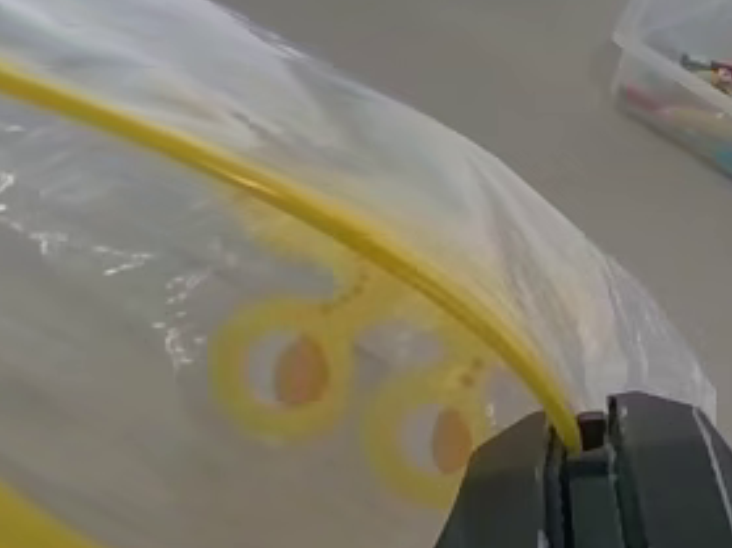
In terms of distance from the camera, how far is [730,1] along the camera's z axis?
43.2 cm

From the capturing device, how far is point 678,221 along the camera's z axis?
326 mm

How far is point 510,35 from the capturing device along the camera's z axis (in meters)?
0.400

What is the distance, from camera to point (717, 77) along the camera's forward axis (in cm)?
41.4

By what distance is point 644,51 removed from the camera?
36.6 cm

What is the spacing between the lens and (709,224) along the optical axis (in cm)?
33.2

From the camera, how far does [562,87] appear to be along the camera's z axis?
378mm

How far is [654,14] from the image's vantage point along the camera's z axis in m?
0.387
